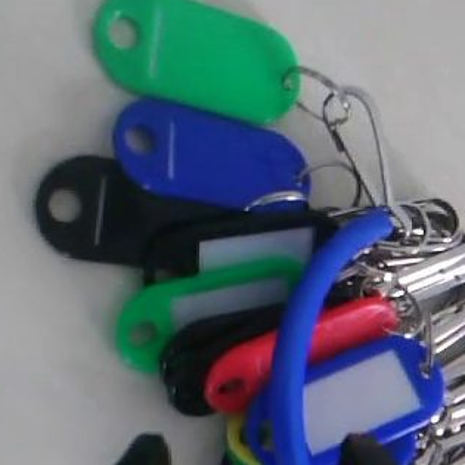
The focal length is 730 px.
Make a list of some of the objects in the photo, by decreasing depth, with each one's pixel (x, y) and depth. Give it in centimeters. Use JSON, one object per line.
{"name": "red key tag", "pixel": [233, 380], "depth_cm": 16.0}
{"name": "black key tag", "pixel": [185, 375], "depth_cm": 15.6}
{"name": "black key tag", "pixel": [186, 250], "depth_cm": 15.5}
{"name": "green key tag", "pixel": [154, 315], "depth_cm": 15.5}
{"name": "blue key tag", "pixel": [167, 148], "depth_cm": 15.2}
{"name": "black key tag", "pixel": [86, 208], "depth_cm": 14.9}

